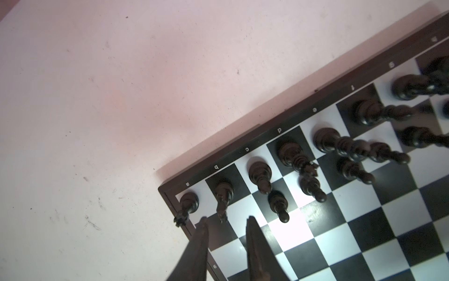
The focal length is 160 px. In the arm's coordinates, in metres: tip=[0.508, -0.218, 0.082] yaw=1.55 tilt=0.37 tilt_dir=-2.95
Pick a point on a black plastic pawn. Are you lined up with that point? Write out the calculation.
Black plastic pawn: pixel (381, 153)
Spot straight below the gripper: (227, 200)
Gap right in the image ≈ 0.121 m
Gap up in the image ≈ 0.036 m
Image right, in the arm's axes = (cos(yaw), sin(yaw)) = (cos(1.55), sin(1.55)) = (0.021, 1.000)
Image up, in the arm's axes = (-sin(yaw), cos(yaw)) = (-1.000, 0.021)
Move = gap right × image right + gap up × image up = 0.121 × (0.021, 1.000) + 0.036 × (-1.000, 0.021) = (-0.033, 0.122) m
Target = tip + move = (0.508, -0.218) + (-0.033, 0.122) = (0.475, -0.096) m
Distance to move = √((-0.033)² + 0.122²) = 0.126 m
Lined up (within 0.02 m)? 0.126 ≥ 0.02, so no
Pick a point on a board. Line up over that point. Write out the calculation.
Board: pixel (376, 233)
Spot straight below the gripper: (227, 200)
Gap right in the image ≈ 0.135 m
Gap up in the image ≈ -0.035 m
Image right, in the arm's axes = (cos(yaw), sin(yaw)) = (cos(1.55), sin(1.55)) = (0.021, 1.000)
Image up, in the arm's axes = (-sin(yaw), cos(yaw)) = (-1.000, 0.021)
Move = gap right × image right + gap up × image up = 0.135 × (0.021, 1.000) + (-0.035) × (-1.000, 0.021) = (0.038, 0.134) m
Target = tip + move = (0.508, -0.218) + (0.038, 0.134) = (0.546, -0.084) m
Distance to move = √(0.038² + 0.134²) = 0.139 m
Lined up before the move (within 0.02 m)? 0.139 ≥ 0.02, so no
